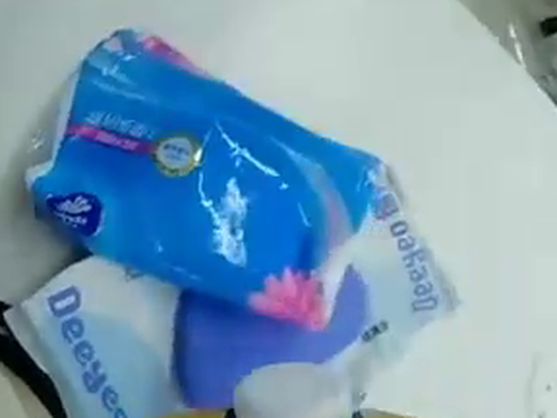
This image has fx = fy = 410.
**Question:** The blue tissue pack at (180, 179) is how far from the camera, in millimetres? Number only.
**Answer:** 144

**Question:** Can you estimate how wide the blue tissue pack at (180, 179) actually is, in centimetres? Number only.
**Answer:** 7.4

